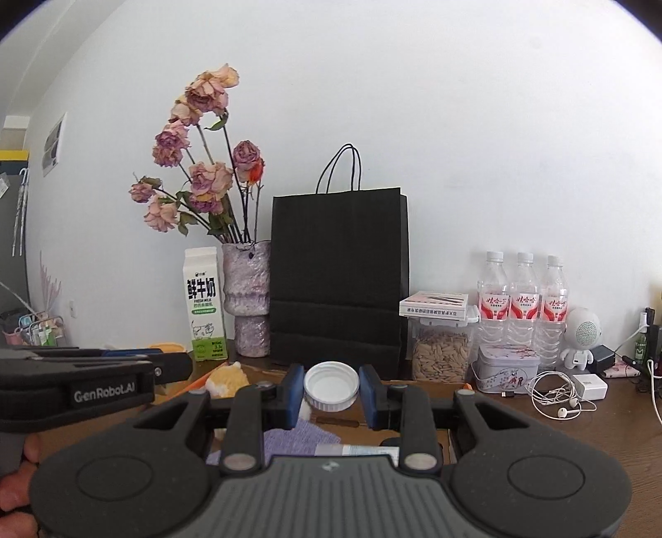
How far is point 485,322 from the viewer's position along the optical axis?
1.674ft

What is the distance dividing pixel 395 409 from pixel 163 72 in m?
1.239

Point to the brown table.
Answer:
(579,434)

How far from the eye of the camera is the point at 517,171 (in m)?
0.482

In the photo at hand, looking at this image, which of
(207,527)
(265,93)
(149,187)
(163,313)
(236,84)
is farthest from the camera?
(163,313)

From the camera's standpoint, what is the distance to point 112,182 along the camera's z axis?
91.2 centimetres

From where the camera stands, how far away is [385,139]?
563 millimetres

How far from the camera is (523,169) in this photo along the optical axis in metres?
0.477

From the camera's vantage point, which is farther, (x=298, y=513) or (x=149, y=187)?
(x=149, y=187)

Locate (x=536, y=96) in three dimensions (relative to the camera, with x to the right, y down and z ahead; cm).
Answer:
(42.5, -42.1, 42.6)

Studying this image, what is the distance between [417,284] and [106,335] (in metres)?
1.260

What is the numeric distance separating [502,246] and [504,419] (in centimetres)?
54.8

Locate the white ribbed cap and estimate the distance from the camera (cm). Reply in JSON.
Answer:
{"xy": [331, 385], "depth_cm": 12.5}

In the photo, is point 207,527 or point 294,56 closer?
point 207,527

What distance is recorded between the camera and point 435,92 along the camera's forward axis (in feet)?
1.654

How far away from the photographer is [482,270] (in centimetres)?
54.5

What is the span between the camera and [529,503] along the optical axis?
3.7cm

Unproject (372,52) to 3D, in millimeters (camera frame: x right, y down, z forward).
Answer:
(91, -557, 526)

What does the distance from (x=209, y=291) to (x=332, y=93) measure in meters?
0.508
